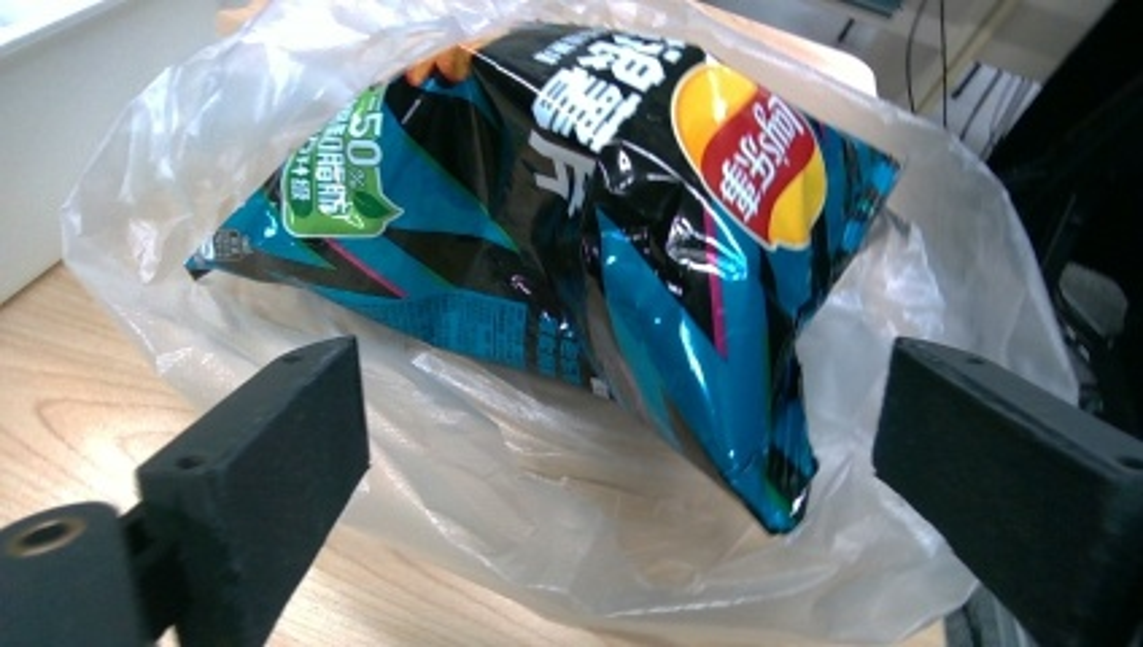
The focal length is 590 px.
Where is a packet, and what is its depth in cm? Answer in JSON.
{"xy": [564, 203], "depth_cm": 15.9}
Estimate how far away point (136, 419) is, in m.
0.181
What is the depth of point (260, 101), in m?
0.189
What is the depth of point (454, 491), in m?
0.186
